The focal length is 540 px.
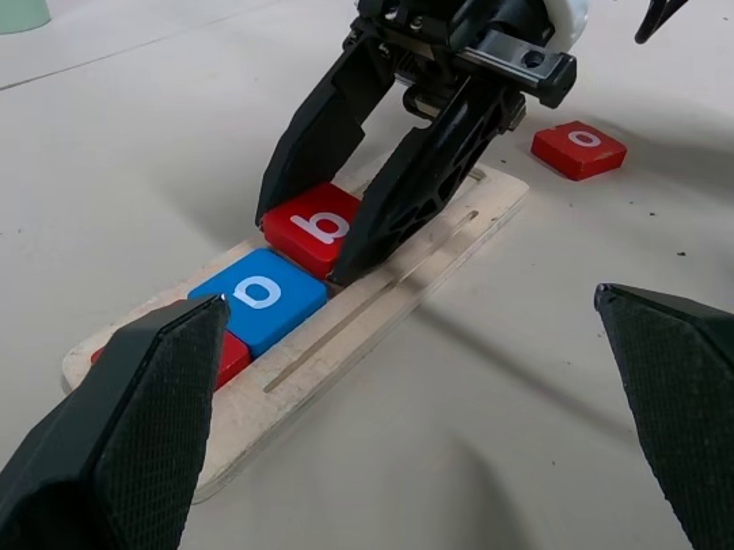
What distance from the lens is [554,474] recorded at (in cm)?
13.4

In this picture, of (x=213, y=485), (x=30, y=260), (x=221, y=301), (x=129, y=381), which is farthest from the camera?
(x=30, y=260)

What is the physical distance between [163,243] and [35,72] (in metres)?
0.198

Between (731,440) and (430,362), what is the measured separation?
9.7cm

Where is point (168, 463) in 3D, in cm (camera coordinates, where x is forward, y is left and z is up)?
(7.4, 2.7, -2.6)

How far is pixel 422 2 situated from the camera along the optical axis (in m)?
0.160

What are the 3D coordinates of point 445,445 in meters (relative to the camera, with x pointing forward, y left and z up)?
(0.140, -0.021, -0.045)

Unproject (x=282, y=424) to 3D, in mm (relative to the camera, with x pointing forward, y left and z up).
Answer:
(141, 22, -39)

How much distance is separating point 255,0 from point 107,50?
0.438ft

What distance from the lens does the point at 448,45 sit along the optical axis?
6.04 inches

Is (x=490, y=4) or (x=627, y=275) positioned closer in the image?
(x=490, y=4)

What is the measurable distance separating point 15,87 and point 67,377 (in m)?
0.229

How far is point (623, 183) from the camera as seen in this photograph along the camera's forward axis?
23.8 centimetres

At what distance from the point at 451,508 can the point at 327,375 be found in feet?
0.160

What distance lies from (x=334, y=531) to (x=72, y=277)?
0.414ft

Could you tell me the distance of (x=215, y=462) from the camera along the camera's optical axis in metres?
0.132

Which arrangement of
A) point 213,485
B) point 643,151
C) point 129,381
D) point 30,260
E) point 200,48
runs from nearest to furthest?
1. point 129,381
2. point 213,485
3. point 30,260
4. point 643,151
5. point 200,48

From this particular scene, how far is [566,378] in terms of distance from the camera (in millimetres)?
157

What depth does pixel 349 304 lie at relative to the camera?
0.173 meters

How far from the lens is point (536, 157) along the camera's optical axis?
0.252m

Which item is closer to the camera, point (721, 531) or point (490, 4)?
point (721, 531)

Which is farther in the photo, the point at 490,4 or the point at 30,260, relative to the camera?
the point at 30,260

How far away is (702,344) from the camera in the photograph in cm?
7.3
